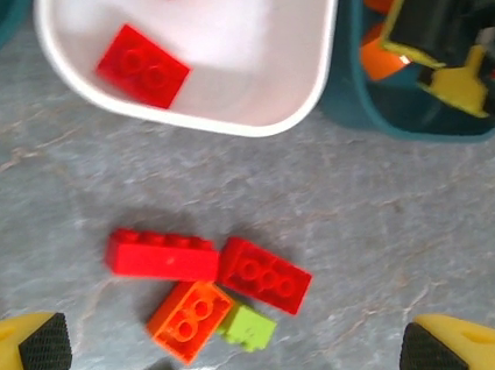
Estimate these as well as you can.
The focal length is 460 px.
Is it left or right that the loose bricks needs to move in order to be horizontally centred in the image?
right
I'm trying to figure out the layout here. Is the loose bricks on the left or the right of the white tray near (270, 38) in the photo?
left
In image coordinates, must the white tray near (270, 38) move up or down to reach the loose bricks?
down
